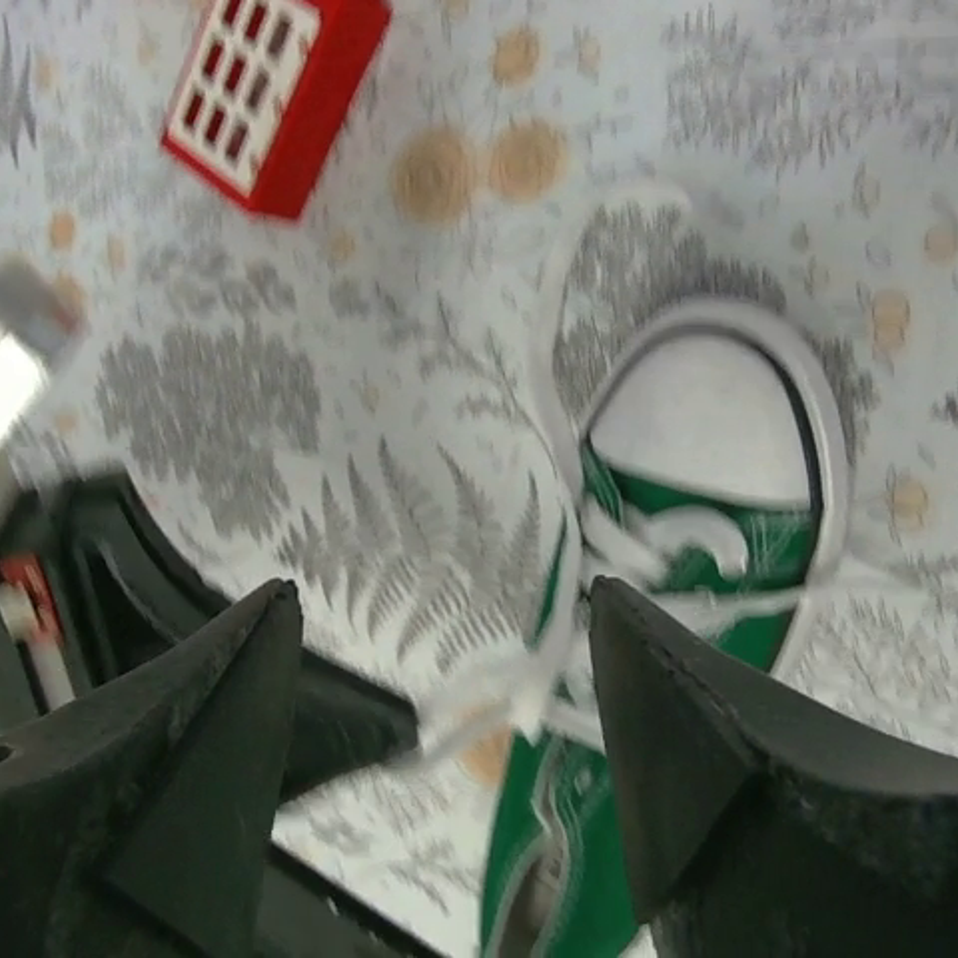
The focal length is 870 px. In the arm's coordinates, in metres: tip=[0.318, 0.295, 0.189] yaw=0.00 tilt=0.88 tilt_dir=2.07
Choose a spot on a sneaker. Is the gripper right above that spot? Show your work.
Sneaker: at (683, 394)
Spot straight below the gripper: (676, 491)
Error right in the image: about 0.001 m
Error up in the image: about 0.031 m
Image right, in the arm's axes = (cos(yaw), sin(yaw)) = (cos(0.00), sin(0.00)) = (1.000, 0.000)
Image up, in the arm's axes = (-sin(yaw), cos(yaw)) = (0.000, 1.000)
Move = error right * image right + error up * image up = 0.001 * (1.000, 0.000) + 0.031 * (0.000, 1.000) = (0.001, 0.031) m
Goal = tip + move = (0.318, 0.295) + (0.001, 0.031) = (0.319, 0.326) m
Distance to move = sqrt(0.001^2 + 0.031^2) = 0.031 m
Lined up (within 0.02 m)? 0.031 >= 0.02, so no
